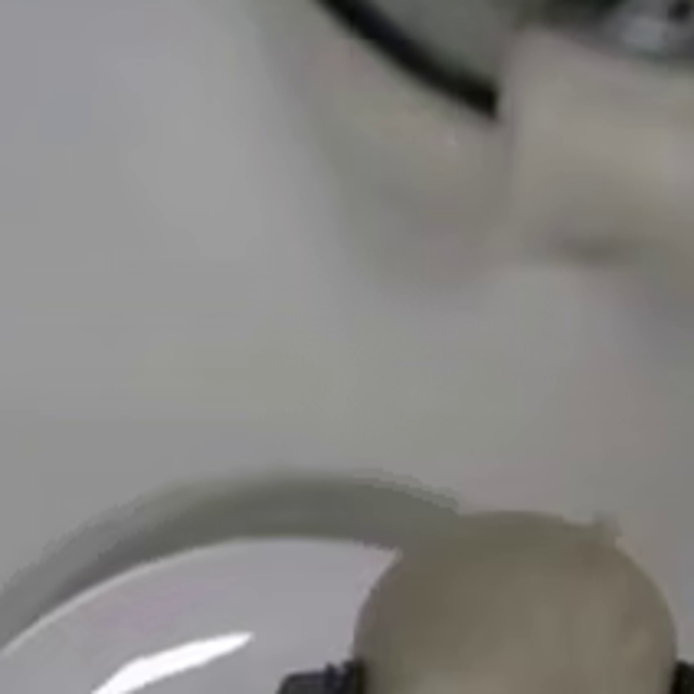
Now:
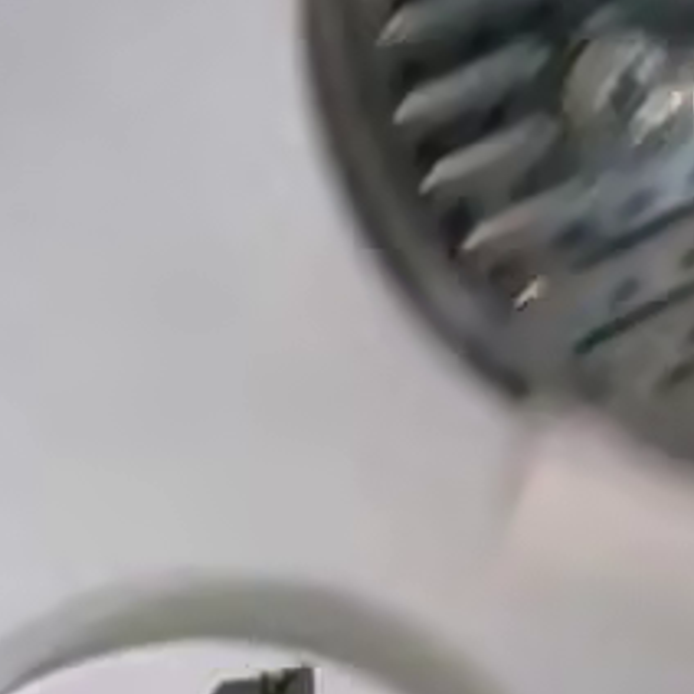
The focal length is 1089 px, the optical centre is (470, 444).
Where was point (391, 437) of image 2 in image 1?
[364, 311]
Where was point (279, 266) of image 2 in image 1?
[210, 154]
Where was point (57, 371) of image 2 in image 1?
out of view
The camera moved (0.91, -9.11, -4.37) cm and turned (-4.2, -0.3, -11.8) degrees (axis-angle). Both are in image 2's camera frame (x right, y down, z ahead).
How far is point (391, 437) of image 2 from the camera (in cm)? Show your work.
Same point in image 1: (364, 311)
Lens distortion: small
With the camera's turn undone = (364, 311) rotated by (4.2, 0.3, 11.8) degrees = (406, 211)
Parallax in y = 211 − 437 = -226 px
Pixels from centre = 211 − 444 = -233 px
Depth = (focal length × move down − pixels from centre × move ahead) / parallax = (1089 × (-9.11) − (-233) × (-4.37)) / (-226) = (-9920.79 − 1018.21) / (-226) = -10939 / (-226) = 48.4 cm
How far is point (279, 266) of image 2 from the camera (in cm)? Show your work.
Same point in image 1: (210, 154)
Lens distortion: small
With the camera's turn undone = (210, 154) rotated by (4.2, 0.3, 11.8) degrees = (284, 19)
Parallax in y = 19 − 266 = -247 px
Pixels from centre = 19 − 444 = -425 px
Depth = (focal length × move down − pixels from centre × move ahead) / parallax = (1089 × (-9.11) − (-425) × (-4.37)) / (-247) = (-9920.79 − 1857.25) / (-247) = -11778.04 / (-247) = 47.7 cm
